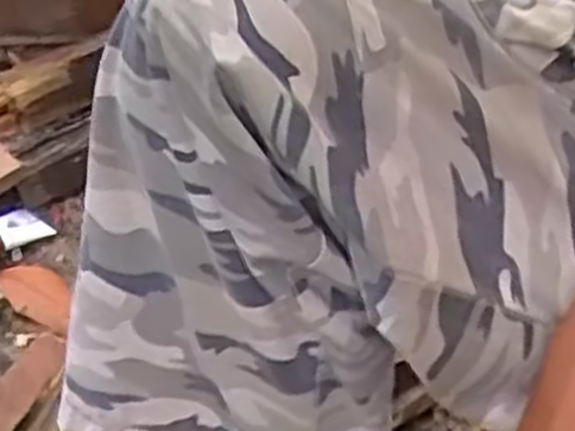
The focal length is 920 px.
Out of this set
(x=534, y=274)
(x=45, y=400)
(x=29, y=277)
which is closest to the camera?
(x=534, y=274)

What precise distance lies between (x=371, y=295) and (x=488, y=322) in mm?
50

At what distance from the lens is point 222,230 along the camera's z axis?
1.348ft

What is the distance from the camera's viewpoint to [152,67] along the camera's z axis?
0.375 metres

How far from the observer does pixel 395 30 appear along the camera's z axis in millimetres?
364

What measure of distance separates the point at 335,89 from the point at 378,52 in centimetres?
2.2

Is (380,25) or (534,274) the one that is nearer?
(380,25)

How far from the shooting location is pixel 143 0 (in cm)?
37.6

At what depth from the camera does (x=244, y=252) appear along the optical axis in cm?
39.9

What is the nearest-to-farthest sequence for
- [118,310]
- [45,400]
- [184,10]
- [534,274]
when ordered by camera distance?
[184,10]
[534,274]
[118,310]
[45,400]

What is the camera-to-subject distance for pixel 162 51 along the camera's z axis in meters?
0.370

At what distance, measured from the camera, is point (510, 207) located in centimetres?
39.0

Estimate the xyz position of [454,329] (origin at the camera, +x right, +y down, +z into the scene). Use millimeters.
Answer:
(67, 46, 398)

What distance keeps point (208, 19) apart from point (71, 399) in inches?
10.01

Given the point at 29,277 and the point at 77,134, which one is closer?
the point at 29,277

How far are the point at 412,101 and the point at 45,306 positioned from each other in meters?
0.573

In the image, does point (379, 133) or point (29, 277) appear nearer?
point (379, 133)

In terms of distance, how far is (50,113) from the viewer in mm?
956

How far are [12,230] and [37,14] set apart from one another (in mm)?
355

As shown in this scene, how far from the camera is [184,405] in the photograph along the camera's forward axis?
49.9 centimetres

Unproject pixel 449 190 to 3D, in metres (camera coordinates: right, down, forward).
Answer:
(0.065, -0.011, 0.390)

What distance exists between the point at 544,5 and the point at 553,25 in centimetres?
1.2

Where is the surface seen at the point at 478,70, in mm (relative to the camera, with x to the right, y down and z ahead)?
(75, -58, 375)
